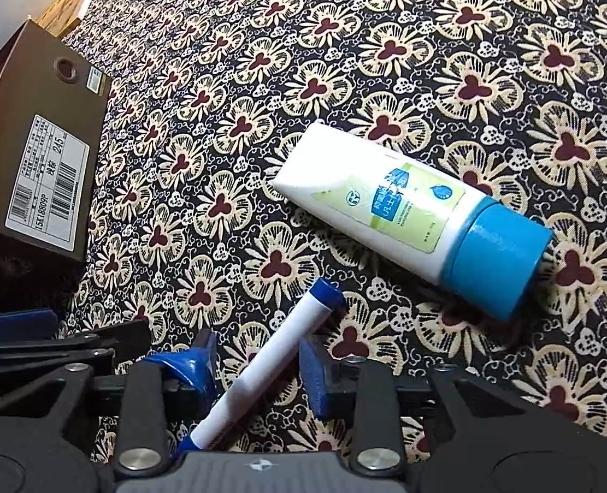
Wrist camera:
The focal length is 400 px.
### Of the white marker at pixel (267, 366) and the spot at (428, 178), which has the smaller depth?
Looks like the spot at (428, 178).

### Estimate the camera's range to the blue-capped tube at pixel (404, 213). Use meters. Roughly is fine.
Roughly 0.15 meters.

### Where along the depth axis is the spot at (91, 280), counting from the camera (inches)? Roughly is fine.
It's about 10 inches away.

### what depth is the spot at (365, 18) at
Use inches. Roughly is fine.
I'd estimate 8 inches.

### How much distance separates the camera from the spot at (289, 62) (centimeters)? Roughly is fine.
Roughly 23 centimeters.

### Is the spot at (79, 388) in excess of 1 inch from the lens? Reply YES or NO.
YES

